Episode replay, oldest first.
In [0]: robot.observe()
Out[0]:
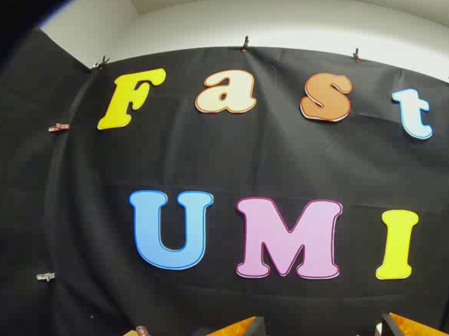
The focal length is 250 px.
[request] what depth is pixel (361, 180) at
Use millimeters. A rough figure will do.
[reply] approx. 738 millimetres
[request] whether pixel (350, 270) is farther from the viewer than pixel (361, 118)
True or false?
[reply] false
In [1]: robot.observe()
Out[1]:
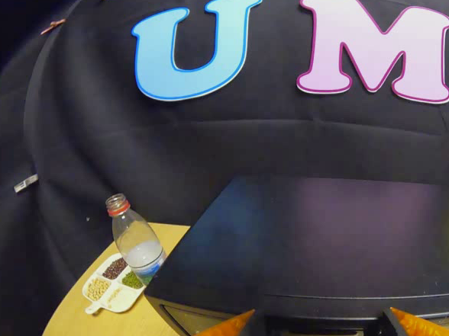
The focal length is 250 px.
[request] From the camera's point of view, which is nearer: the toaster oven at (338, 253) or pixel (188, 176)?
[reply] the toaster oven at (338, 253)
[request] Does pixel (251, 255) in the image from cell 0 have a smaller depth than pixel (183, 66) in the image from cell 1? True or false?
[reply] false
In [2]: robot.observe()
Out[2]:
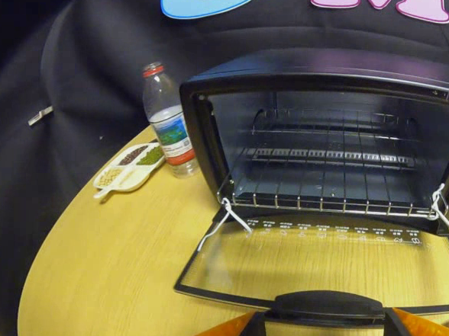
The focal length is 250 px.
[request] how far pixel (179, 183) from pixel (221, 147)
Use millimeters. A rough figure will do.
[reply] approx. 220 millimetres
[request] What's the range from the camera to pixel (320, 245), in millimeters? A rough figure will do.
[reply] approx. 256 millimetres
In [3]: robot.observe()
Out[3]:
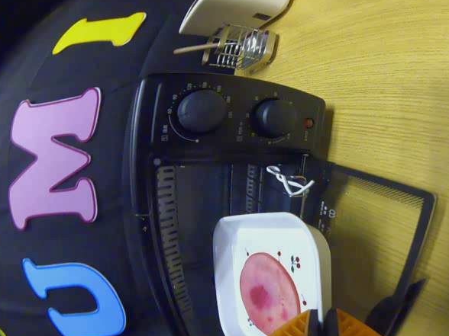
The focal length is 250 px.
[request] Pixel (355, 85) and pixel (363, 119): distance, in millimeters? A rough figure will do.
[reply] approx. 48 millimetres
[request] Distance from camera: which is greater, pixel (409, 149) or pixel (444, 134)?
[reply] pixel (409, 149)
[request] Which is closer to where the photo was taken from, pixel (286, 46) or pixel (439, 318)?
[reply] pixel (439, 318)
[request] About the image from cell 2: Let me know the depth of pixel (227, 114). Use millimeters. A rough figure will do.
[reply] approx. 272 millimetres
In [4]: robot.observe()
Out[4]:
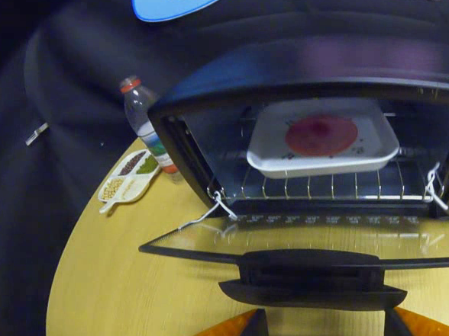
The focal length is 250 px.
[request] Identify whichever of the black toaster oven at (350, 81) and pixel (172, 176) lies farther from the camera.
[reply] pixel (172, 176)
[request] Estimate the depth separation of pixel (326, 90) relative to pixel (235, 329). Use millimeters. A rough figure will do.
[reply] approx. 26 millimetres
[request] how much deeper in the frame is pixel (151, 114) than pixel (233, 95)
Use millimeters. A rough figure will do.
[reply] approx. 37 millimetres
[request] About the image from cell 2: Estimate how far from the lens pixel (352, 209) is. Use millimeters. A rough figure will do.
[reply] approx. 234 millimetres
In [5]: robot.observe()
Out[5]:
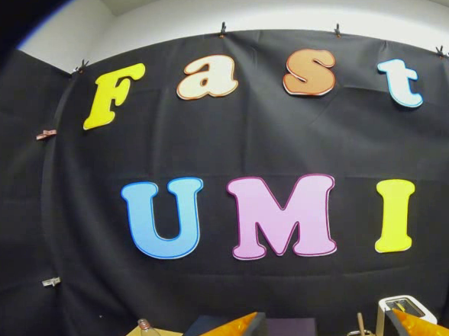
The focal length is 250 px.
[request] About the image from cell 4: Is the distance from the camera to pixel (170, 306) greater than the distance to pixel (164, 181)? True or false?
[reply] false
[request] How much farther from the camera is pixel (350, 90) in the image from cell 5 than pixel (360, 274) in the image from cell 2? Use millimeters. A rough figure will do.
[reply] 568 millimetres
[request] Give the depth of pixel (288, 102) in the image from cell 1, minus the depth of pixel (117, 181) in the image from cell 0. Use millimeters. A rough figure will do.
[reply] -400 millimetres
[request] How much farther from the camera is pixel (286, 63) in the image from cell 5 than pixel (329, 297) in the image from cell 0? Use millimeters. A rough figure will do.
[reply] 170 millimetres
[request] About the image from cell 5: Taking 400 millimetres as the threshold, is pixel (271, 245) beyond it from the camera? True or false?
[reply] true
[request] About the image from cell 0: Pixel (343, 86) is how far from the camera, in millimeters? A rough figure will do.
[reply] approx. 836 millimetres
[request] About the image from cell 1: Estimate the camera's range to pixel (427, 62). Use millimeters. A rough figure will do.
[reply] approx. 379 millimetres
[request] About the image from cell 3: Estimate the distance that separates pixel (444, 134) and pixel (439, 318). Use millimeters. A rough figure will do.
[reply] approx. 177 millimetres
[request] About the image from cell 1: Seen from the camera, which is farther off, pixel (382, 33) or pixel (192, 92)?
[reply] pixel (192, 92)
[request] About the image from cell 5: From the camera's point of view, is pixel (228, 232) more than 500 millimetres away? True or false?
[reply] true
